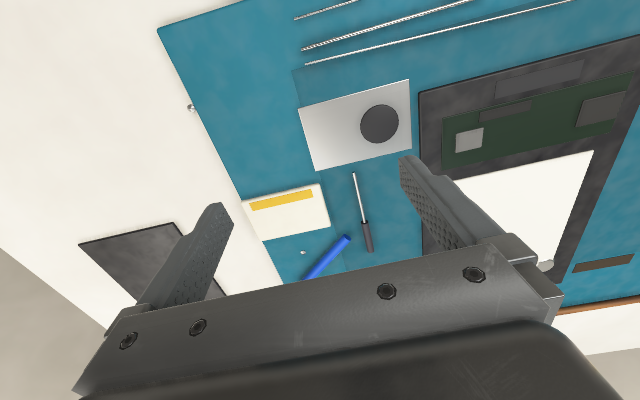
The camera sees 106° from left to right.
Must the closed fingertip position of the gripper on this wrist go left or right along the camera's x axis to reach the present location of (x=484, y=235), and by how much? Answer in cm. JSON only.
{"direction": "right", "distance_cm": 6.1}

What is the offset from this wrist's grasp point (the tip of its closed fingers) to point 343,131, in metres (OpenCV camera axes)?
(0.050, -0.125, 0.309)

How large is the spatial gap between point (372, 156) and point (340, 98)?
0.426ft

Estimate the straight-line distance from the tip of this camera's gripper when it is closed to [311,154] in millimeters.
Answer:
342

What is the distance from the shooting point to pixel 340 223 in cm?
58.3

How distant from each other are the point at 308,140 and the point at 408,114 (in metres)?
0.191

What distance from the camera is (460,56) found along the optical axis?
40.4 cm

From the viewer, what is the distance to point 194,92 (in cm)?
42.2

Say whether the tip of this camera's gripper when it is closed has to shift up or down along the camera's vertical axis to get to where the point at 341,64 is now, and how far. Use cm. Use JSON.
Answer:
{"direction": "up", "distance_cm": 22.0}

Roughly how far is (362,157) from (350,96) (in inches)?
4.69

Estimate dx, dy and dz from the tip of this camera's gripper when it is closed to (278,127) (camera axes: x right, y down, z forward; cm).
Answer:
(-7.2, -13.2, 30.5)

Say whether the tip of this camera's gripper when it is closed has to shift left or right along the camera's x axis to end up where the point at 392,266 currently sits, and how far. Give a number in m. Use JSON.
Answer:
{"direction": "right", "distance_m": 0.025}

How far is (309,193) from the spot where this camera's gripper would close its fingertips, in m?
0.369

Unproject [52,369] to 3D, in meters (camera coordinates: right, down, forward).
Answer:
(-1.443, 0.914, 1.321)

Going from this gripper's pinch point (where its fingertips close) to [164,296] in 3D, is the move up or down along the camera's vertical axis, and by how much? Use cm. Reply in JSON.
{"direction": "down", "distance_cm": 4.2}

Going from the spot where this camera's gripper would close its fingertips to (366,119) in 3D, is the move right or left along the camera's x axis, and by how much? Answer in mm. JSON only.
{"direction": "right", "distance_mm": 91}

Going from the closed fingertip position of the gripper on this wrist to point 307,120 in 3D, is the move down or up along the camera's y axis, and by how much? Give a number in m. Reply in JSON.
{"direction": "up", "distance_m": 0.142}

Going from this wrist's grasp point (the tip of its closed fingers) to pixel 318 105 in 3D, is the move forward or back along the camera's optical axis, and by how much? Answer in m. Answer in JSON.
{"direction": "forward", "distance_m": 0.282}

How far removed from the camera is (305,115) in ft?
1.460

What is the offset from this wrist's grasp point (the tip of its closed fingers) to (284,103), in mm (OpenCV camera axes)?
(-57, -168, 282)
